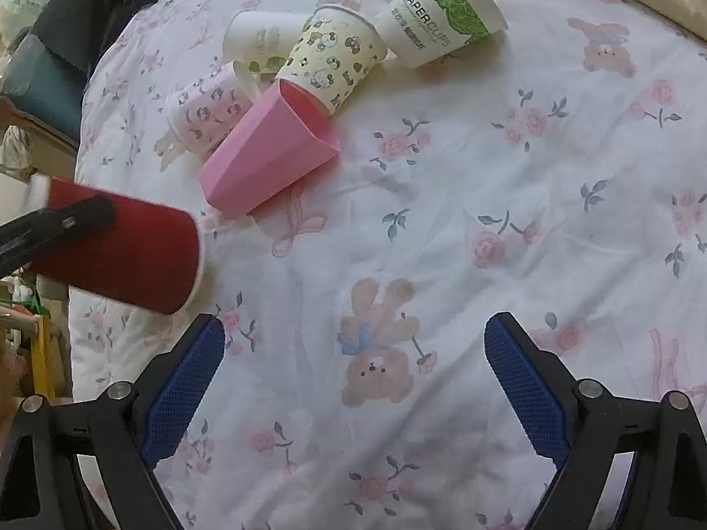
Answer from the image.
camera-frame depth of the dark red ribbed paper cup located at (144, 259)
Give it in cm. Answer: I'd say 18.9cm.
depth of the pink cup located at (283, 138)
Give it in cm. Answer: I'd say 21.5cm.
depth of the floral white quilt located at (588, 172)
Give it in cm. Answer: I'd say 17.6cm.
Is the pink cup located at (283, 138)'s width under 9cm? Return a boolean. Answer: True
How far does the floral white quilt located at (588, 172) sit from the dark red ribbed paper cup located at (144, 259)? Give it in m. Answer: About 0.276m.
